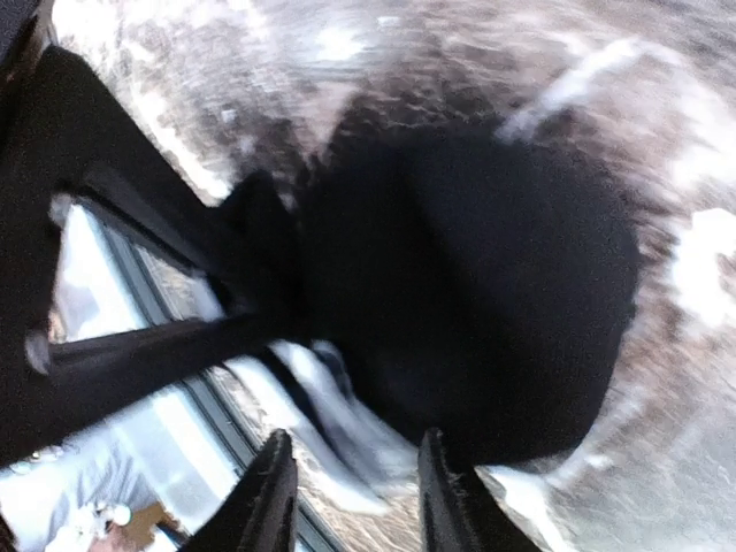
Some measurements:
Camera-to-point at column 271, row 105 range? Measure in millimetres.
90 mm.
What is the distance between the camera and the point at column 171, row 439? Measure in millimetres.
257 mm.
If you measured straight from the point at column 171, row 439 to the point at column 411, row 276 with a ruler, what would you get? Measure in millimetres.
261 mm.
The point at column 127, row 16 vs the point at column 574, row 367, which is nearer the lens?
The point at column 574, row 367.
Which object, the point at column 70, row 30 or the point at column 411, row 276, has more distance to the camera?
The point at column 70, row 30.
